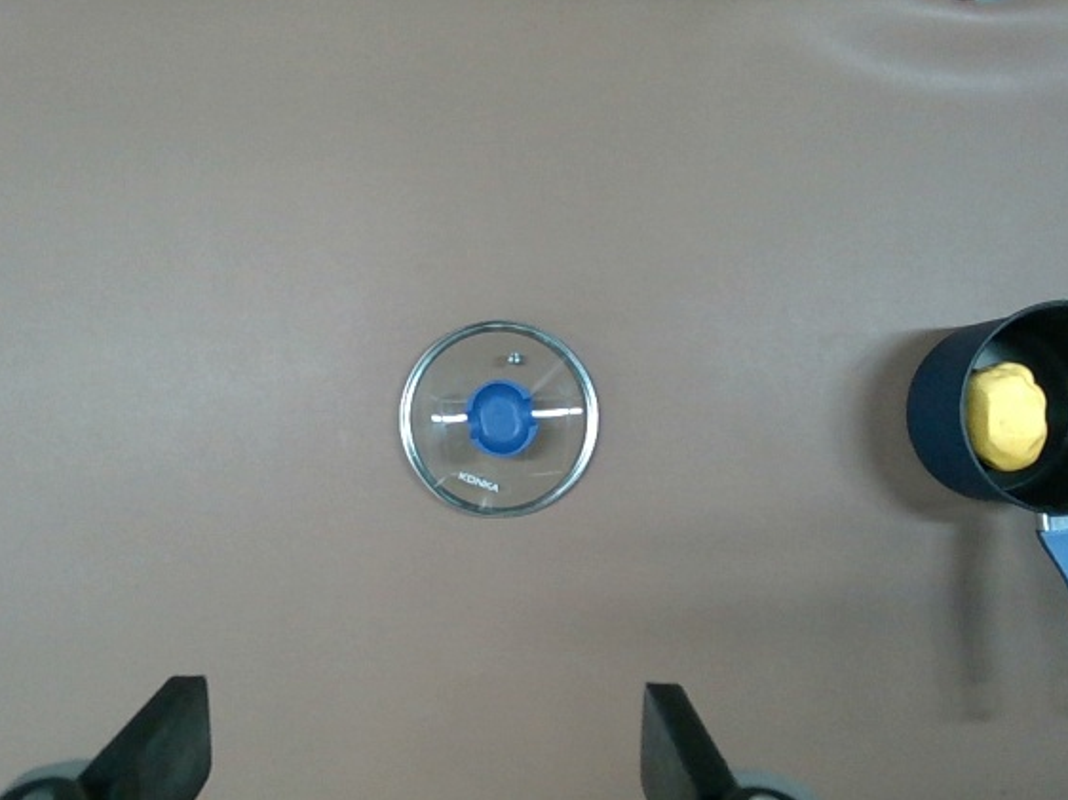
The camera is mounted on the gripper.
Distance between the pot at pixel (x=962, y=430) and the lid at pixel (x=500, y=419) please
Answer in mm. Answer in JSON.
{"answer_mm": 373}
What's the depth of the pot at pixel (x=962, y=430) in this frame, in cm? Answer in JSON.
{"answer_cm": 59.0}
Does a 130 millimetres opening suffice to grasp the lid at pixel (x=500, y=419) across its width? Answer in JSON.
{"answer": false}
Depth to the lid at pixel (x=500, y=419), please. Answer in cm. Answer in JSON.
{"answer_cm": 60.2}
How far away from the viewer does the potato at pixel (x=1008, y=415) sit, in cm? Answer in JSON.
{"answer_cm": 60.5}
